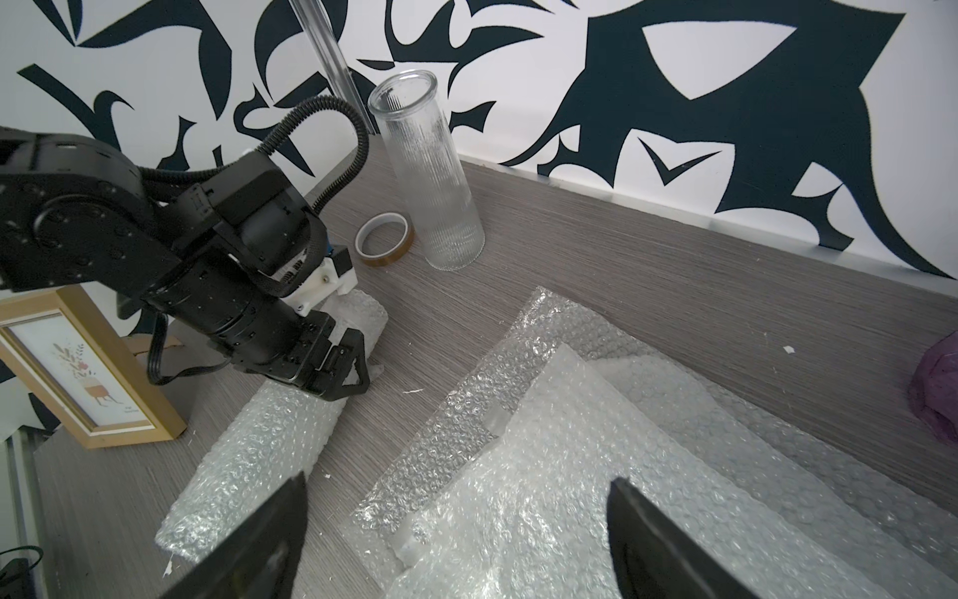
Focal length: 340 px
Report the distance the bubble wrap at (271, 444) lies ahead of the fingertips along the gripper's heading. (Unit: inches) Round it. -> Projected onto the approach axis, the distance from the fingertips to the bubble wrap at (271, 444) comes to 6in.
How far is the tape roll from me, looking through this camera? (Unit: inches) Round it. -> The distance between the lens and the tape roll is 19in.
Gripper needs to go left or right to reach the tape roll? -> To bring the tool in line with the tape roll, nudge it left.
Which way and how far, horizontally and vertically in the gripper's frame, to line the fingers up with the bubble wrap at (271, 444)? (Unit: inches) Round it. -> The in-plane displacement from the gripper axis to the bubble wrap at (271, 444) amounts to 7in left and 6in down.
